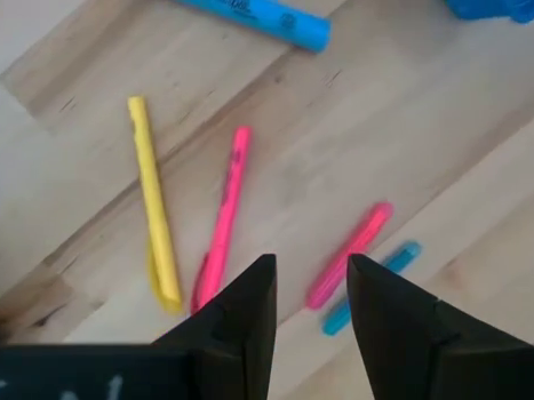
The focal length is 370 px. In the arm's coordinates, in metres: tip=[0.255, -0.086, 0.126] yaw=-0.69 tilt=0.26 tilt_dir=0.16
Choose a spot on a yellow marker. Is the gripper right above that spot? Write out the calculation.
Yellow marker: pixel (154, 200)
Where the gripper would land: (260, 208)
Gap right in the image ≈ -0.065 m
Gap up in the image ≈ 0.008 m
Image right, in the arm's axes = (cos(yaw), sin(yaw)) = (cos(-0.69), sin(-0.69)) = (0.771, -0.637)
Image up, in the arm's axes = (-sin(yaw), cos(yaw)) = (0.637, 0.771)
Move = gap right · image right + gap up · image up = -0.065 · (0.771, -0.637) + 0.008 · (0.637, 0.771) = (-0.045, 0.048) m
Target = tip + move = (0.255, -0.086) + (-0.045, 0.048) = (0.210, -0.038) m
Length of the move = √((-0.045)² + 0.048²) = 0.066 m
Lined up (within 0.02 m)? 0.066 ≥ 0.02, so no
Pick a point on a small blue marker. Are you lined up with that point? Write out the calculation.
Small blue marker: pixel (401, 257)
Where the gripper would land: (260, 208)
Gap right in the image ≈ 0.097 m
Gap up in the image ≈ -0.038 m
Image right, in the arm's axes = (cos(yaw), sin(yaw)) = (cos(-0.69), sin(-0.69)) = (0.771, -0.637)
Image up, in the arm's axes = (-sin(yaw), cos(yaw)) = (0.637, 0.771)
Move = gap right · image right + gap up · image up = 0.097 · (0.771, -0.637) + (-0.038) · (0.637, 0.771) = (0.051, -0.091) m
Target = tip + move = (0.255, -0.086) + (0.051, -0.091) = (0.306, -0.177) m
Length of the move = √(0.051² + (-0.091)²) = 0.104 m
Lined up (within 0.02 m)? 0.104 ≥ 0.02, so no
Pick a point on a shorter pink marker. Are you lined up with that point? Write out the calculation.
Shorter pink marker: pixel (367, 228)
Where the gripper would land: (260, 208)
Gap right in the image ≈ 0.071 m
Gap up in the image ≈ -0.015 m
Image right, in the arm's axes = (cos(yaw), sin(yaw)) = (cos(-0.69), sin(-0.69)) = (0.771, -0.637)
Image up, in the arm's axes = (-sin(yaw), cos(yaw)) = (0.637, 0.771)
Move = gap right · image right + gap up · image up = 0.071 · (0.771, -0.637) + (-0.015) · (0.637, 0.771) = (0.045, -0.057) m
Target = tip + move = (0.255, -0.086) + (0.045, -0.057) = (0.300, -0.143) m
Length of the move = √(0.045² + (-0.057)²) = 0.073 m
Lined up (within 0.02 m)? 0.073 ≥ 0.02, so no
